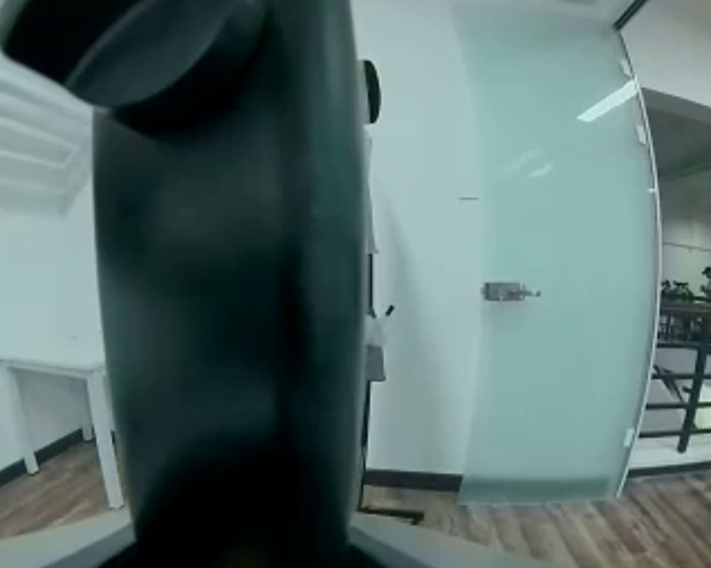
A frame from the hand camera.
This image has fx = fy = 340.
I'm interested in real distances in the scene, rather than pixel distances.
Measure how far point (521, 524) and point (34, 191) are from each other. Approx. 3.19 m.
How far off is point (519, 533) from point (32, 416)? Approx. 2.68 m.
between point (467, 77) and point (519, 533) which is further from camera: Point (467, 77).
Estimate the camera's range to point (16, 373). Approx. 1.21 m.
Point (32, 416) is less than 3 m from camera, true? Yes.
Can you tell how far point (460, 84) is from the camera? Approx. 1.57 m.
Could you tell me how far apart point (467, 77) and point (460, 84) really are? Approx. 0.05 m.
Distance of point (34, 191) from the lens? Approx. 1.44 m.
